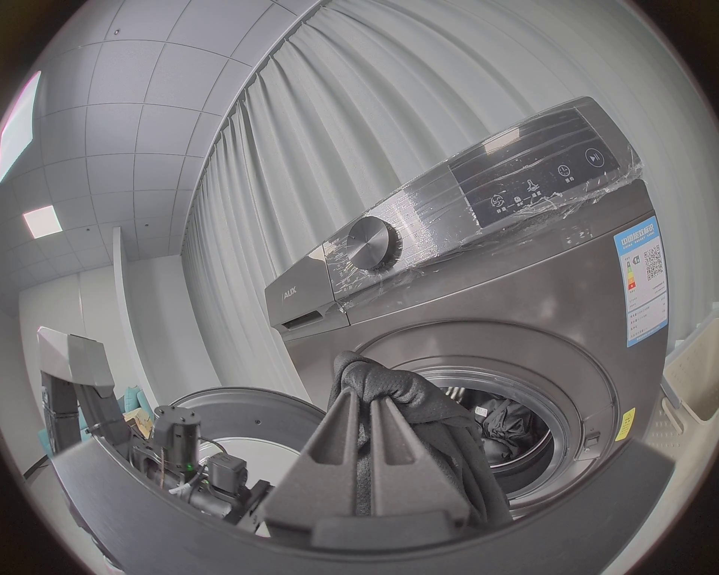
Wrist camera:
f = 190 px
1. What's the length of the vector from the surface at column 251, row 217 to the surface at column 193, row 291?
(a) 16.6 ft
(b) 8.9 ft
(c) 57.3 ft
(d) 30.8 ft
(b) 8.9 ft
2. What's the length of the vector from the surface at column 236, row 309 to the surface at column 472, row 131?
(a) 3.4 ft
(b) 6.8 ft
(b) 6.8 ft
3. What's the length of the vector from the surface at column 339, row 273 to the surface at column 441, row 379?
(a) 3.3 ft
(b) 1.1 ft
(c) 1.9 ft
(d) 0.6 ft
(d) 0.6 ft
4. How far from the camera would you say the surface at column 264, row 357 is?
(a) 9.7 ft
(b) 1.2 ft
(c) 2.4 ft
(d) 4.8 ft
(d) 4.8 ft
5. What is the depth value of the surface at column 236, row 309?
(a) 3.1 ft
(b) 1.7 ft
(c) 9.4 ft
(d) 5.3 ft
(d) 5.3 ft
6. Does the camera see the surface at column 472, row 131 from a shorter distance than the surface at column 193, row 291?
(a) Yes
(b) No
(a) Yes
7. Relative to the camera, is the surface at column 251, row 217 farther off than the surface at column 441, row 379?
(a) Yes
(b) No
(a) Yes
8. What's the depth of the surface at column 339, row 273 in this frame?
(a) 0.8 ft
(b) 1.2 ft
(a) 0.8 ft
